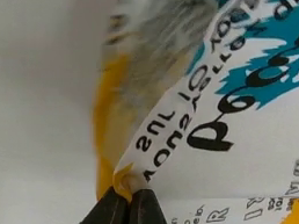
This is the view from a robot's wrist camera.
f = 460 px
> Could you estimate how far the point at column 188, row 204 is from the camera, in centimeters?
The point at column 188, row 204 is at a depth of 16.9 cm.
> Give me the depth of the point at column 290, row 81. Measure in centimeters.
The point at column 290, row 81 sits 16.8 cm from the camera.
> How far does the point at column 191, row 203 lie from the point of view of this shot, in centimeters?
From the viewpoint of this photo, the point at column 191, row 203 is 17.1 cm away.
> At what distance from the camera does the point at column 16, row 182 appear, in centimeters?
The estimated depth of the point at column 16, row 182 from the camera is 22.9 cm.
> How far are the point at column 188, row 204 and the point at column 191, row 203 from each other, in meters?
A string stretched from the point at column 188, row 204 to the point at column 191, row 203 would measure 0.002 m.
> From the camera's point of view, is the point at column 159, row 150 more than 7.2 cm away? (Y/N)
Y.
